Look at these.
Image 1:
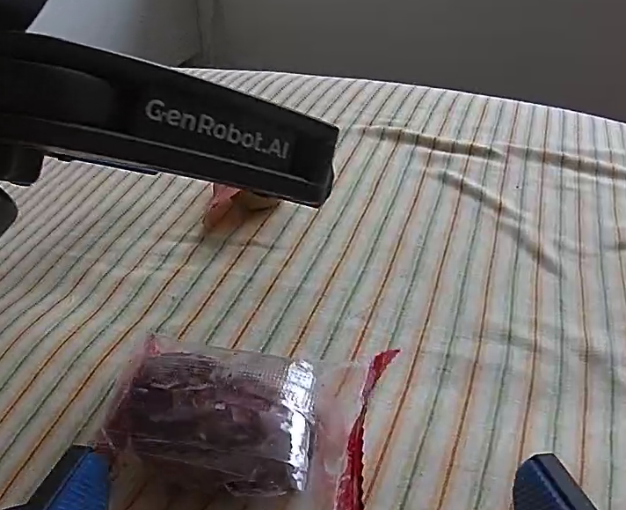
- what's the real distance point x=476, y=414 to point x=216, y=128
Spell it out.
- four inches
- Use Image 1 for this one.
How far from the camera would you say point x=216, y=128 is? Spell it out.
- four inches
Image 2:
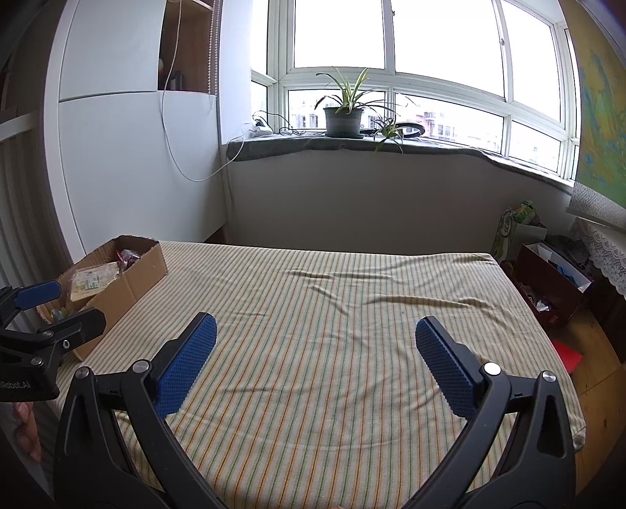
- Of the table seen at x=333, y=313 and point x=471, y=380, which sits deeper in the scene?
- the table seen at x=333, y=313
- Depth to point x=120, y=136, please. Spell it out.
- fifteen inches
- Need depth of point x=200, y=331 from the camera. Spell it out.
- four inches
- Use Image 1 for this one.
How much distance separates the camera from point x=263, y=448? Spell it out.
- five inches
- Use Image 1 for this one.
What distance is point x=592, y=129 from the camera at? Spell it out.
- eleven inches
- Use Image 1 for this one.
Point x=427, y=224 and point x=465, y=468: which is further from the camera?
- point x=427, y=224
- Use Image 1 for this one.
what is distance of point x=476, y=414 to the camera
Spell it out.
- six inches
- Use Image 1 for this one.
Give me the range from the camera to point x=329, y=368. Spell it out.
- six inches
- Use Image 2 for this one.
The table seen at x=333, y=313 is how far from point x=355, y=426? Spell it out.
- six inches
